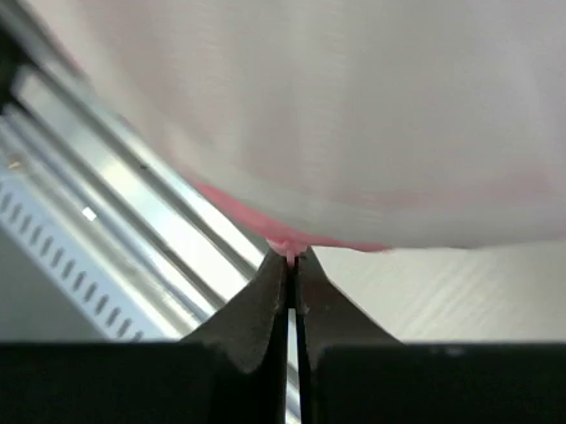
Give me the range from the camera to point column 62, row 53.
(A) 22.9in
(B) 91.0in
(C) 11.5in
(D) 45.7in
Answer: (C)
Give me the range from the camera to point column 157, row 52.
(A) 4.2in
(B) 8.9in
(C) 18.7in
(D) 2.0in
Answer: (B)
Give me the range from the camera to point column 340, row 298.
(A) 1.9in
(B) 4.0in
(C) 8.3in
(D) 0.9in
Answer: (B)
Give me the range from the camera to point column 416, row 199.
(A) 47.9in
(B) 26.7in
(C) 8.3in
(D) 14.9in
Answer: (C)
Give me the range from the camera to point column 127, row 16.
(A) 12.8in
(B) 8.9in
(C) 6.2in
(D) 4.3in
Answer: (B)
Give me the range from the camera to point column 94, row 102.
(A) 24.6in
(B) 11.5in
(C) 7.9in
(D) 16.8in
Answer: (B)
